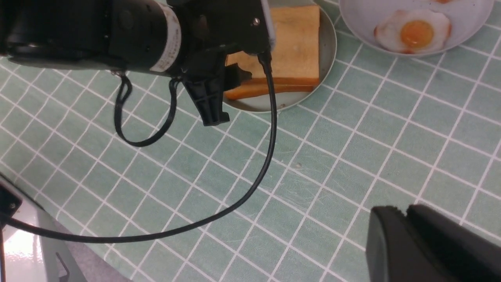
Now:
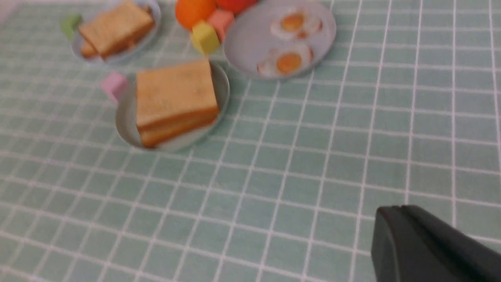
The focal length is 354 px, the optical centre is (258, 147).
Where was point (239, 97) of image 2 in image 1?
[344, 63]
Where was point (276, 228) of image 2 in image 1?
[351, 237]
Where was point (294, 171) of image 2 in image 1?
[387, 178]
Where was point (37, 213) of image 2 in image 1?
[114, 136]
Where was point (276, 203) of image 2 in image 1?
[357, 208]
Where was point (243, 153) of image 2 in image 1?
[333, 137]
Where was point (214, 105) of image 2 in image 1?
[315, 76]
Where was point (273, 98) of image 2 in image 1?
[384, 77]
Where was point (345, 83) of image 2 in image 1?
[481, 82]
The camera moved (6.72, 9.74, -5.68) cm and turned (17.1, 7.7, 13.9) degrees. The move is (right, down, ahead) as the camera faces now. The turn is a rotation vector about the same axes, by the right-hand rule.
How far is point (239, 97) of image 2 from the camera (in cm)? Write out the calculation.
Match in image 1: (344, 63)
Lens distortion: small
Without the rotation = (344, 63) rotated by (-17.1, -7.7, -13.9) degrees = (284, 158)
Disparity in y = 158 - 97 = 61 px
Pixels from centre = 158 - 147 = 11 px
Depth = (focal length × move down - pixels from centre × move ahead) / disparity = (354 × 9.74 - 11 × (-5.68)) / 61 = (3447.96 - (-62.48)) / 61 = 3510.44 / 61 = 57.5 cm
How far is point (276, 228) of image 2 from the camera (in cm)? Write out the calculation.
Match in image 1: (351, 237)
Lens distortion: small
Without the rotation = (351, 237) rotated by (-17.1, -7.7, -13.9) degrees = (344, 333)
Disparity in y = 333 - 228 = 105 px
Pixels from centre = 333 - 147 = 186 px
Depth = (focal length × move down - pixels from centre × move ahead) / disparity = (354 × 9.74 - 186 × (-5.68)) / 105 = (3447.96 - (-1056.48)) / 105 = 4504.44 / 105 = 42.9 cm
